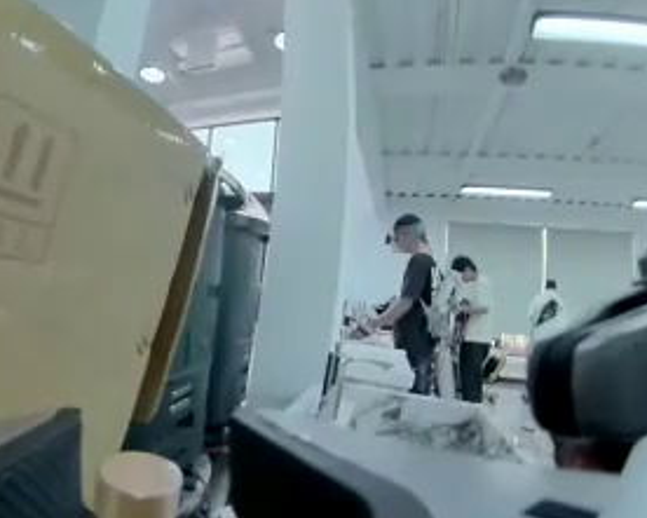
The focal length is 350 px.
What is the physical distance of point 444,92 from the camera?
9.329 feet

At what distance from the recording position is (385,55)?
266.3 cm

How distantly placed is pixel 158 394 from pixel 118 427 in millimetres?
56

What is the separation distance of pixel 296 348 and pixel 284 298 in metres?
0.160

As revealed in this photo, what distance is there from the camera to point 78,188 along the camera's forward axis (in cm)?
14.2

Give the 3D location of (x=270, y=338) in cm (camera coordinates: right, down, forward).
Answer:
(-16.0, 25.9, 114.7)

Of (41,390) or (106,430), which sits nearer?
(41,390)

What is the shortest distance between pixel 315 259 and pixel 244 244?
340 mm

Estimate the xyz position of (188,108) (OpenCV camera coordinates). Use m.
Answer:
(-1.843, -2.245, 4.685)

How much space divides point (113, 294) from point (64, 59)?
13.9cm

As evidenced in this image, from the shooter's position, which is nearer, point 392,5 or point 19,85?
point 19,85

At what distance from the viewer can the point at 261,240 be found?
1525 millimetres

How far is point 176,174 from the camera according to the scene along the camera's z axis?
0.228 metres

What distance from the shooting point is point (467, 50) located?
2.576m

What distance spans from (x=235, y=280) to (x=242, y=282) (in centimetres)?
7.1

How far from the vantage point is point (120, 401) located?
0.219 metres

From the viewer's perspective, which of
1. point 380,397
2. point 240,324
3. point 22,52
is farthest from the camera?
point 240,324

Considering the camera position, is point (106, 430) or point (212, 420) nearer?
point (106, 430)

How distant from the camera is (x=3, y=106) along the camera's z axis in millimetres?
93

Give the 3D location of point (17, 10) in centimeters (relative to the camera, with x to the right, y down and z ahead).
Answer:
(-11.3, -10.6, 8.6)

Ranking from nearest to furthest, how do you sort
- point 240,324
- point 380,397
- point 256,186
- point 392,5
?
point 380,397, point 240,324, point 392,5, point 256,186

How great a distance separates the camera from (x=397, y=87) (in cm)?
287.7

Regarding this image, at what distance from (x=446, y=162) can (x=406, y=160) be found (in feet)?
1.632
